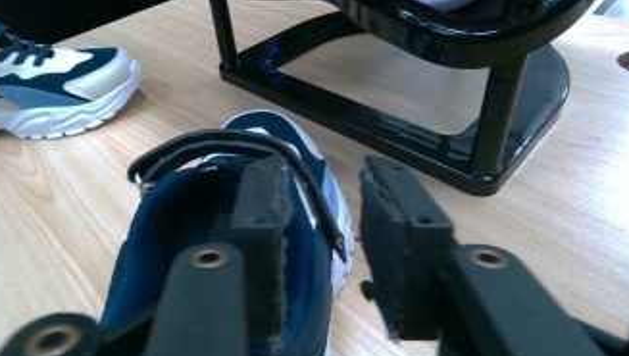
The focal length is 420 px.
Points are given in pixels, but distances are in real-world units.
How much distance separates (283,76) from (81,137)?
0.180 metres

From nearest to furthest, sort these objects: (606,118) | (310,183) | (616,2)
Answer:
(310,183) → (606,118) → (616,2)

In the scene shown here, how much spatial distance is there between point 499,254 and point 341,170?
216 mm

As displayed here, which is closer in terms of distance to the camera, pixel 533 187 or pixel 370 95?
pixel 533 187

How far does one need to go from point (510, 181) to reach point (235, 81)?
0.243 metres

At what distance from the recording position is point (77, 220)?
26.7cm

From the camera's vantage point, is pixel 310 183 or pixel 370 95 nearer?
pixel 310 183

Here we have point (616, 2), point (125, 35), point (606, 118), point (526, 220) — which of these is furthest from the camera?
point (616, 2)

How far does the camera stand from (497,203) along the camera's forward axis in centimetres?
25.7

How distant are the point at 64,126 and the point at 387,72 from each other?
0.933 feet

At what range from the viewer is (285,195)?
0.089 metres

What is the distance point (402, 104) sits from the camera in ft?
1.123

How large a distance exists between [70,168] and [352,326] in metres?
0.243

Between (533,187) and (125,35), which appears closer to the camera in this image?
(533,187)

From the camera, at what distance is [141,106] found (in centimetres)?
36.8

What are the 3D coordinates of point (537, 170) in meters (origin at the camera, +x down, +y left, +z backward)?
(-0.005, -0.142, -0.275)

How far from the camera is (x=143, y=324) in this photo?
0.064m

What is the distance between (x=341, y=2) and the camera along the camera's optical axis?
9.98 inches

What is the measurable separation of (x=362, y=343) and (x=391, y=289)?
127mm

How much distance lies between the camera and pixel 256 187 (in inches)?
3.51

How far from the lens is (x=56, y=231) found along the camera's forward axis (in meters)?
0.261

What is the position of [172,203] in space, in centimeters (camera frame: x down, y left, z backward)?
(0.9, 5.0, -14.4)

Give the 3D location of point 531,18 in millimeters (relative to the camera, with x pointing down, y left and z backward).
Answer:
(-73, -98, -194)
